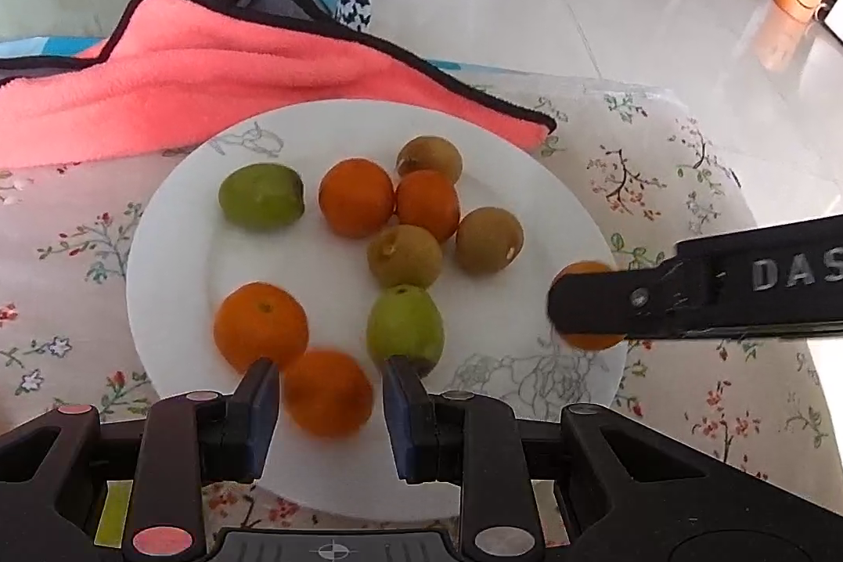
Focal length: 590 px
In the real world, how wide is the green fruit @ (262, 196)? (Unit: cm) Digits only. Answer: 3.5
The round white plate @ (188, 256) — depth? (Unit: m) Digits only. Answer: 0.228
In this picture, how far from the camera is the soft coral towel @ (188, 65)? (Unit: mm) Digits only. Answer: 277
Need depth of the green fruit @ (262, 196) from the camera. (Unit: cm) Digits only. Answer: 23.3
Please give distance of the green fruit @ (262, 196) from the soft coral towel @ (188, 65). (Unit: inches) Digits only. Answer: 3.7
